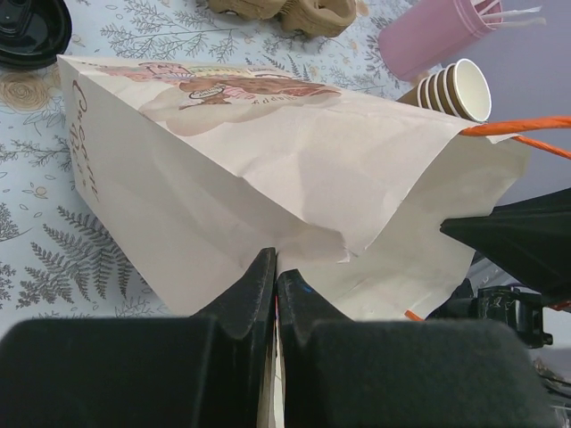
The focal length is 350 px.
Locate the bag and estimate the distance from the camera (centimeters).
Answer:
[268, 169], 14.1 centimeters

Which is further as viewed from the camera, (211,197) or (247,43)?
(247,43)

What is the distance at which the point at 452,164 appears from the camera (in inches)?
9.54

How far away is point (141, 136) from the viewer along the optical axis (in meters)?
0.184

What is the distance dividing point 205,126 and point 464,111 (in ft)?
1.331

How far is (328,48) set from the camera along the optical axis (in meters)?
0.537

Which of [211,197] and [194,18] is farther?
[194,18]

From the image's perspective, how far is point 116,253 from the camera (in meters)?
0.330

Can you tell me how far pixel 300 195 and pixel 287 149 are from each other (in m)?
0.027

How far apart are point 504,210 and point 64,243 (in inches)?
13.89

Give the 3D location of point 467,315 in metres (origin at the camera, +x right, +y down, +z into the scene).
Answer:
(0.279, 0.144, 0.511)

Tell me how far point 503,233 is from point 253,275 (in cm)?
20.3

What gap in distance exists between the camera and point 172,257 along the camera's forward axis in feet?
0.654

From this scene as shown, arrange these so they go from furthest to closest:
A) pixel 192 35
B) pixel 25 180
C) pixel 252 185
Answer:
pixel 192 35 → pixel 25 180 → pixel 252 185

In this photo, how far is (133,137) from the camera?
190 mm

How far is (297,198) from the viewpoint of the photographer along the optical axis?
130 mm

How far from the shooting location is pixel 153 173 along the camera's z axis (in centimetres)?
18.6

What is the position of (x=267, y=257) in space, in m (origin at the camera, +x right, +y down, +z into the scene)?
(-0.004, 0.015, 0.130)
